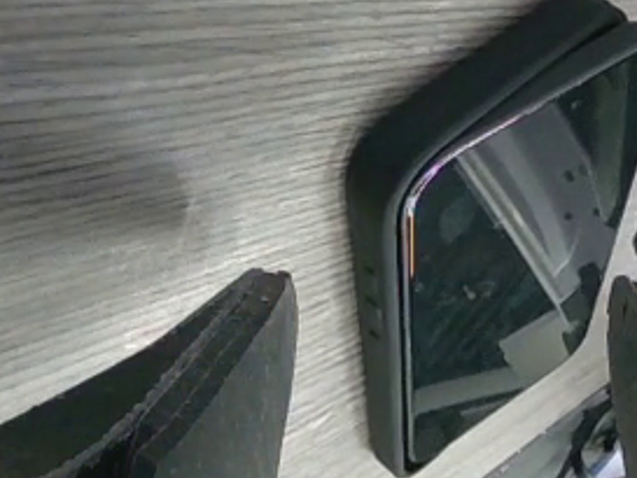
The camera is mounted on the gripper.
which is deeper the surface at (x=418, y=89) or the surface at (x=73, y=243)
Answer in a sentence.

I'd go with the surface at (x=418, y=89).

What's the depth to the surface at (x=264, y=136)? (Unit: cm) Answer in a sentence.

Its depth is about 14.9 centimetres.

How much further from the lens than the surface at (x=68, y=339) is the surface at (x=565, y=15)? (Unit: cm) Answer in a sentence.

The surface at (x=565, y=15) sits 3.2 centimetres further back.

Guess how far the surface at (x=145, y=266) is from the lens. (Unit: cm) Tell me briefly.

About 15.0 centimetres from the camera.

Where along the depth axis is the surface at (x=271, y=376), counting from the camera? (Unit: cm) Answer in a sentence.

I'd say 13.4 centimetres.

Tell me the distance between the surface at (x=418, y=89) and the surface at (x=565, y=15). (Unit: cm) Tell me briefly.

approx 3.6 centimetres

